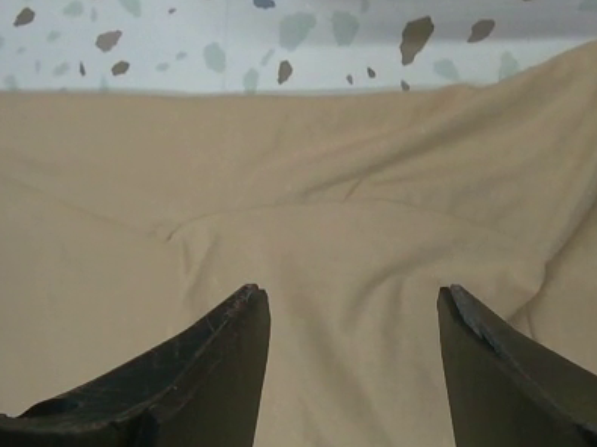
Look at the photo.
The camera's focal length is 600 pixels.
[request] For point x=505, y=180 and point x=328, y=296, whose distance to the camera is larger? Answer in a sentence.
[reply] The farther one is point x=328, y=296.
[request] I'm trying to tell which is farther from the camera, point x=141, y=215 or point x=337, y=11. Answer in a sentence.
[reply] I'd go with point x=141, y=215.
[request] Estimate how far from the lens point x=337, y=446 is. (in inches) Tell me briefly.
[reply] Somewhere near 12.0 inches.
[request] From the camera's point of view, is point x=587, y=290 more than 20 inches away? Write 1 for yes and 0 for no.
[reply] 0
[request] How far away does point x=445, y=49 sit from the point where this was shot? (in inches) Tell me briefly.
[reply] 11.1 inches or so.
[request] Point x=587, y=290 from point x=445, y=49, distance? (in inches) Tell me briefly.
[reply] Just about 5.2 inches.
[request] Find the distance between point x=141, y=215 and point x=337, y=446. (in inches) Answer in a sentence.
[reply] It comes to 6.9 inches.
